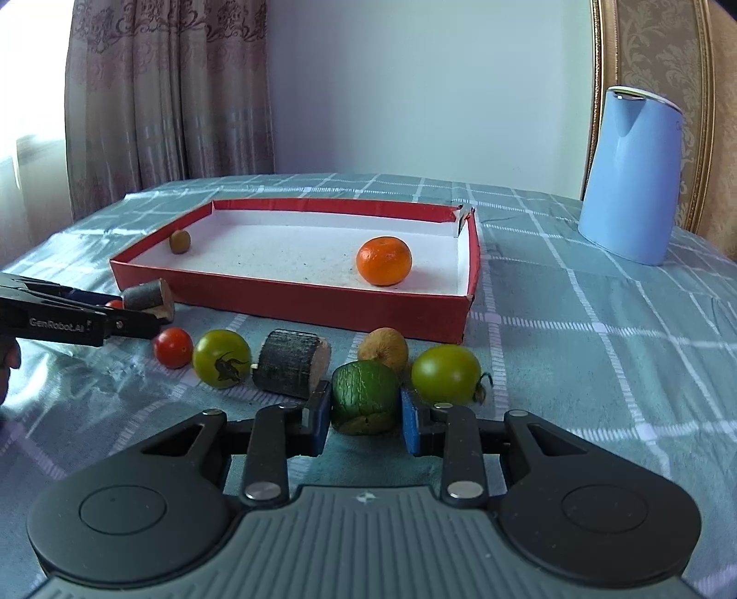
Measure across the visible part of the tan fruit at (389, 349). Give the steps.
True size ≈ 2.7 cm
Edges: (363, 338), (408, 358)
Size in pixels = sqrt((408 - 363)^2 + (358 - 338)^2) = 49 px
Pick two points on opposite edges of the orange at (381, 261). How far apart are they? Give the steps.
True size ≈ 4.6 cm
Edges: (355, 261), (412, 261)
Size in pixels = 412 - 355 = 57 px
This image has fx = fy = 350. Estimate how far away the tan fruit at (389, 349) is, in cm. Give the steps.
Depth = focal length * true size / size in pixels = 350 * 2.7 / 49 = 19.3 cm
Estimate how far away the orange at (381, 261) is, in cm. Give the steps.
Depth = focal length * true size / size in pixels = 350 * 4.6 / 57 = 28.2 cm
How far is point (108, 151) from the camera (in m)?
0.783
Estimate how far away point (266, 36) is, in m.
1.083
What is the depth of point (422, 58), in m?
0.921
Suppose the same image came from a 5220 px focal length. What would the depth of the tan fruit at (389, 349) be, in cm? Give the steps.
Depth = focal length * true size / size in pixels = 5220 * 2.7 / 49 = 287.6 cm
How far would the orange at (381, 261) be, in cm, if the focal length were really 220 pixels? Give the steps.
Depth = focal length * true size / size in pixels = 220 * 4.6 / 57 = 17.8 cm
